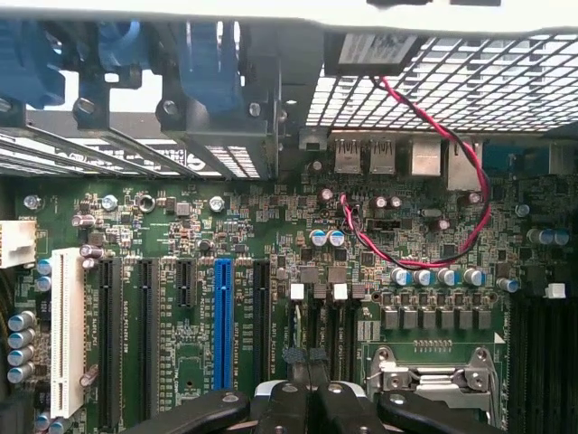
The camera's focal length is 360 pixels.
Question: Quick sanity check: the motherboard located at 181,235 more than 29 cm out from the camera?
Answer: No.

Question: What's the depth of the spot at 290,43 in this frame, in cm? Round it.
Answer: 8 cm.

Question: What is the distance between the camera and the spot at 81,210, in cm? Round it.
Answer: 19 cm.

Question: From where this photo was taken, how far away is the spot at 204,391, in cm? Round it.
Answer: 20 cm.

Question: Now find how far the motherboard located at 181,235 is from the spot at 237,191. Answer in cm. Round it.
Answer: 4 cm.

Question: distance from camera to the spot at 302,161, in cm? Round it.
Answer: 19 cm.

